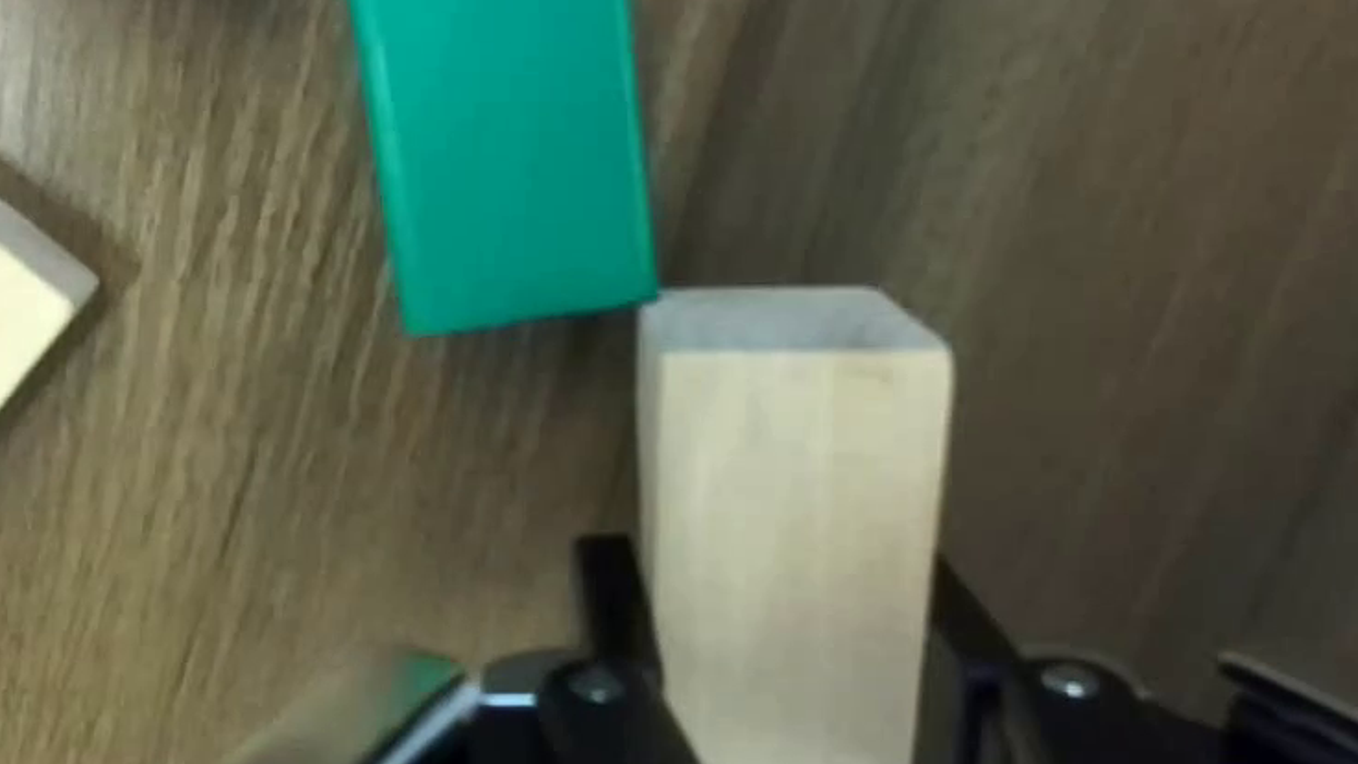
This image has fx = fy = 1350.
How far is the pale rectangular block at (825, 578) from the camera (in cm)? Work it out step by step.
True size ≈ 3.2 cm
Endpoints: (644, 578), (930, 578)
Size in pixels = 930 - 644 = 286 px
Distance = focal length * true size / size in pixels = 1350 * 3.2 / 286 = 15.1 cm
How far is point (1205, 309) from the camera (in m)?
0.19
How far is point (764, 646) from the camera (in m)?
0.15
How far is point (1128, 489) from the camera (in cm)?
20.1
